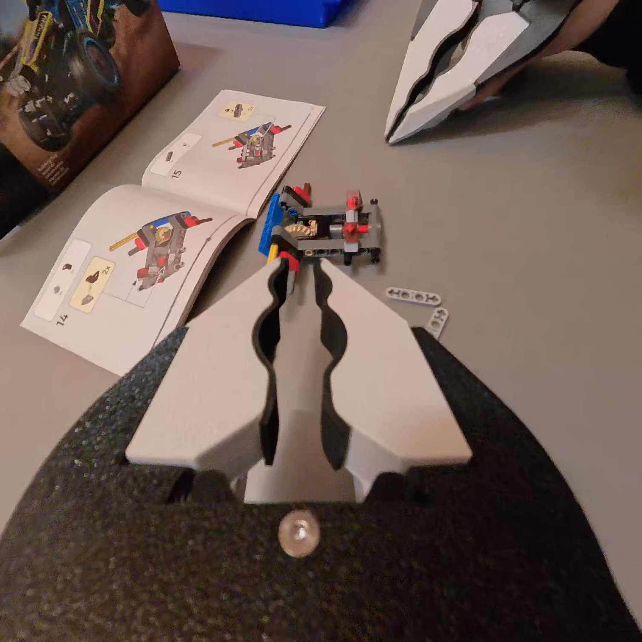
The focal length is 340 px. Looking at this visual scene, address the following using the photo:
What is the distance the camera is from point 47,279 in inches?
8.26

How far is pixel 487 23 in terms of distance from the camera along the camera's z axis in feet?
0.70

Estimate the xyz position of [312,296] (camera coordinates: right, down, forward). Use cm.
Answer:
(-0.6, -1.7, 21.0)

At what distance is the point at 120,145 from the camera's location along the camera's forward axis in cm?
27.6

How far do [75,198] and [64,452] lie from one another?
267 mm

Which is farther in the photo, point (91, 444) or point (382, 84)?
point (382, 84)

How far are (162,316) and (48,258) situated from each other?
115mm

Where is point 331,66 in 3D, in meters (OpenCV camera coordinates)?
(0.008, -0.248, 0.314)

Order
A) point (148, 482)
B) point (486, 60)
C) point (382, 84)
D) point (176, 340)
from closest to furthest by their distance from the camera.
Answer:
1. point (148, 482)
2. point (176, 340)
3. point (486, 60)
4. point (382, 84)

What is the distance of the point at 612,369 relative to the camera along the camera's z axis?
0.19 m

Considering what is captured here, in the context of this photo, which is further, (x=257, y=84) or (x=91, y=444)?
(x=257, y=84)

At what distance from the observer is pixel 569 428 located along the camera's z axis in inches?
6.90

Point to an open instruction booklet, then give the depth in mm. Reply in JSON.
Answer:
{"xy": [177, 235], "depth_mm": 206}

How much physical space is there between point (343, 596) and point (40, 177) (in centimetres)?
31.8

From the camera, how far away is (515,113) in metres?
0.28

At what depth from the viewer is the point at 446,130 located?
26.9 centimetres

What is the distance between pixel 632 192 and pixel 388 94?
0.20 m

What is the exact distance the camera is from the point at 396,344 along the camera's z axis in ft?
0.30
